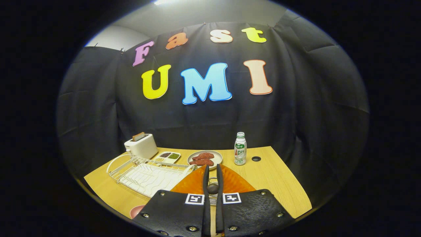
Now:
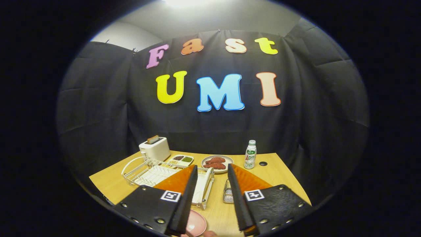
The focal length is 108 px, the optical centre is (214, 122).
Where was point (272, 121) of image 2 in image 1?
[264, 111]
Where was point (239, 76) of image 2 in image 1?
[225, 65]
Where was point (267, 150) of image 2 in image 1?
[260, 143]
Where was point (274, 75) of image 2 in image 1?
[263, 62]
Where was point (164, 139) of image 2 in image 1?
[150, 135]
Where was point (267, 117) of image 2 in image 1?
[259, 106]
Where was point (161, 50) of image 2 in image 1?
[147, 47]
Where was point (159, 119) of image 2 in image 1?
[145, 115]
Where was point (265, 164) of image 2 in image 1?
[259, 159]
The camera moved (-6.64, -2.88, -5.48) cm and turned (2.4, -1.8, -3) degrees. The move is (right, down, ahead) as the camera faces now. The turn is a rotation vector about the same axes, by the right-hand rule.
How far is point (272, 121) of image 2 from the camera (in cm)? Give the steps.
Same point in image 1: (264, 111)
Lens distortion: too large to triangulate
Depth by eye ~ 71.0 cm
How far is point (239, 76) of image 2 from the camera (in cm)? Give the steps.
Same point in image 1: (225, 65)
Lens distortion: too large to triangulate
Depth by eye ~ 70.7 cm
